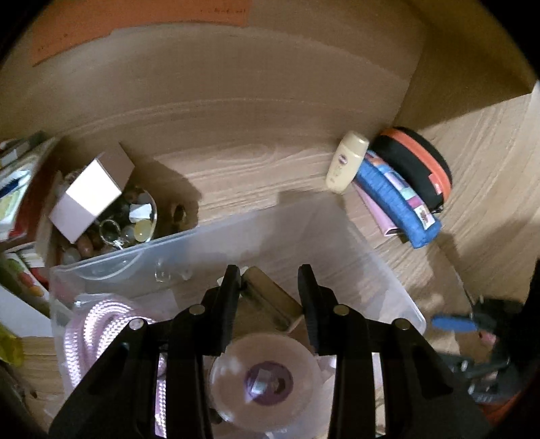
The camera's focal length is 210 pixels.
(1) What's the z-distance of the point at (341,165) from the camera (inches)?
Solution: Approx. 11.7 in
(2) camera to the point at (399,134) longer than camera to the point at (435,319)? (yes/no)
Solution: Yes
(3) depth of the point at (101,266)
Give it in inches.
Solution: Approx. 4.3 in
(4) Estimate depth: the point at (410,184). Give it in inches.
Solution: Approx. 10.5 in
(5) Camera-wise, the point at (147,253) or the point at (185,289), which is closer?
Solution: The point at (147,253)
(6) need distance the point at (435,319) to the point at (341,165)
Give it in inches.
Solution: Approx. 10.9 in
